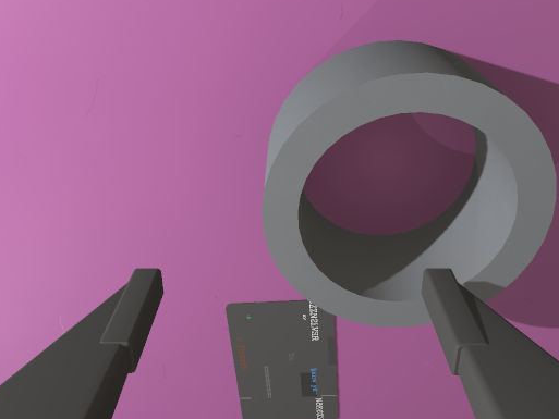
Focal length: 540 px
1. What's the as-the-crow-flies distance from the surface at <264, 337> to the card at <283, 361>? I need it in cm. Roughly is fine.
Straight line: 2 centimeters.
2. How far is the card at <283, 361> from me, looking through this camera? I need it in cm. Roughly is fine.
Somewhere near 29 centimeters.
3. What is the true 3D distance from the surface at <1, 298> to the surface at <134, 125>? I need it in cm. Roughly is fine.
I get 12 centimeters.
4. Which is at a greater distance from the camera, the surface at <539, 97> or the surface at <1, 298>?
I think the surface at <1, 298>.
